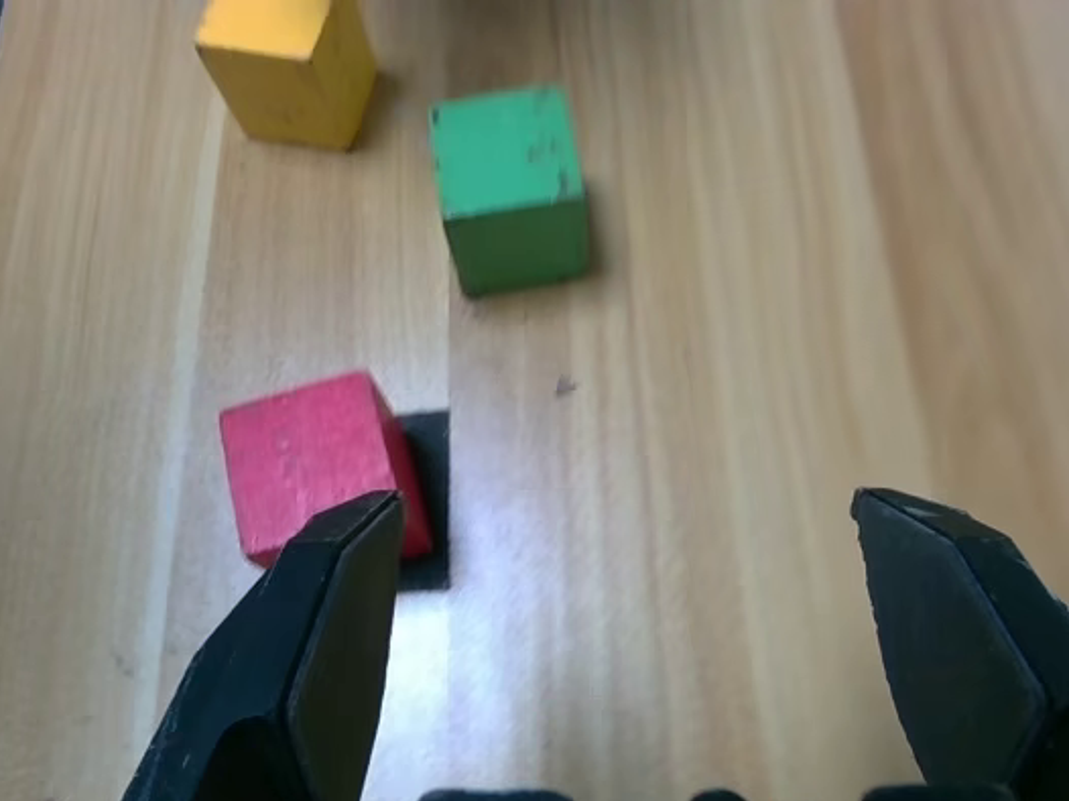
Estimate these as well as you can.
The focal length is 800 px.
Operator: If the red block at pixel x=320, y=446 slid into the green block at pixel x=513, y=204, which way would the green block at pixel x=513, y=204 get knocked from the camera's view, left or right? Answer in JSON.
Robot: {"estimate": "right"}
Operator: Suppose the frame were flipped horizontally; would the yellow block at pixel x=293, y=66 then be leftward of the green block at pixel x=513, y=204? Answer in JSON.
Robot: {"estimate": "no"}
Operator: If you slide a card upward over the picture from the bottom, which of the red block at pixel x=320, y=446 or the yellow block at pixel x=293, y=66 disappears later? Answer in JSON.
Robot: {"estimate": "the yellow block"}
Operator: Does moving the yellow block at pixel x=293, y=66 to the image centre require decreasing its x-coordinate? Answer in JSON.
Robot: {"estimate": "no"}
